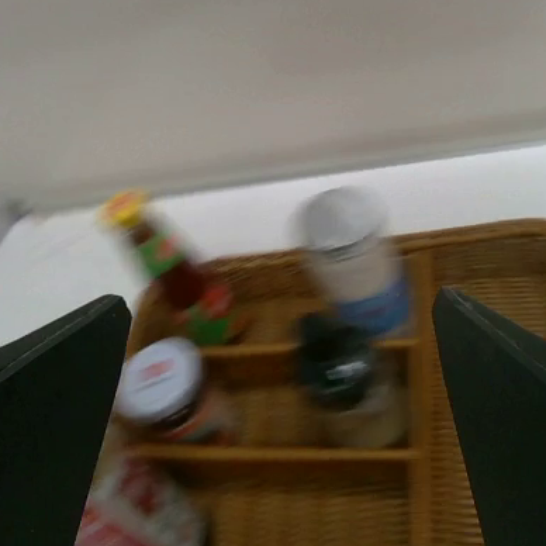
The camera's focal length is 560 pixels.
**How far away along the pointing direction is the silver-lidded blue-label jar near (356,266) from the gripper fingertips, in centimeters?**
14.4

**Relative to the TCP, is the silver-lidded blue-label jar near (356,266) off to the right? Yes or no?**
yes

**Estimate the left/right move needed to align the gripper with the brown wicker divided tray near (293,501). Report lengths in centimeters.**
right 0.2

